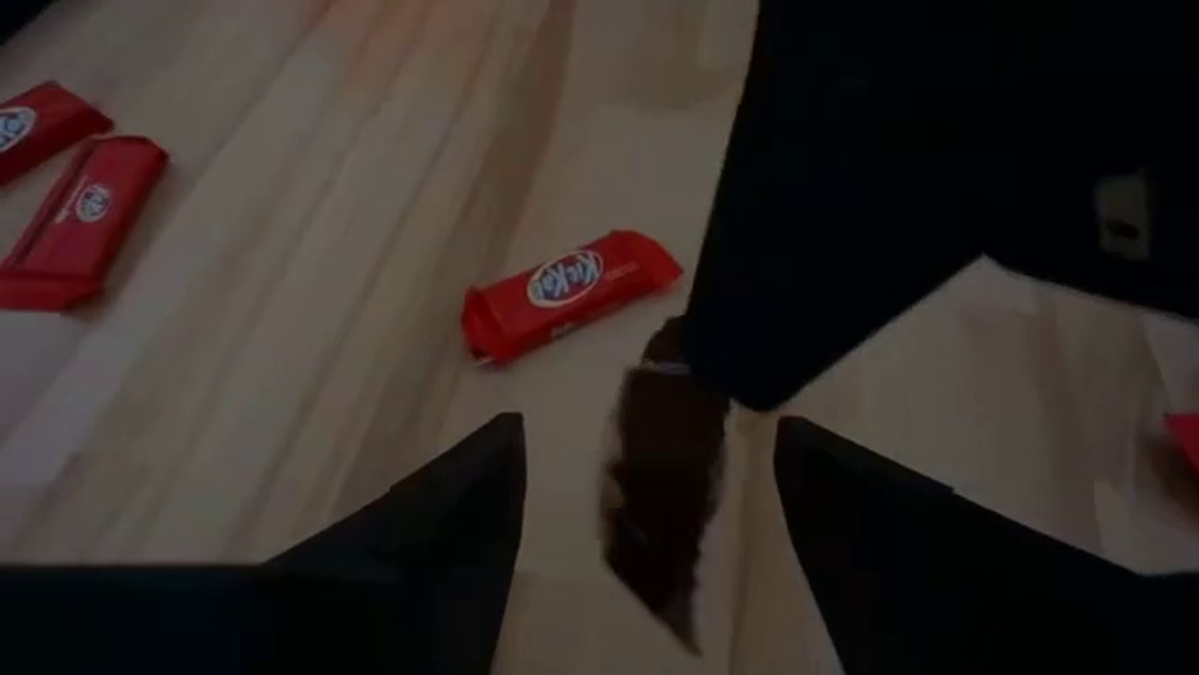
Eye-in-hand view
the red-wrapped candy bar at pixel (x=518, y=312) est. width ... 29 mm
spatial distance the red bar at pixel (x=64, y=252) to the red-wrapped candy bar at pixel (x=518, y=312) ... 176 mm
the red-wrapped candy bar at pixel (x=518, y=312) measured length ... 92 mm
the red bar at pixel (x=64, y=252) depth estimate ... 232 mm
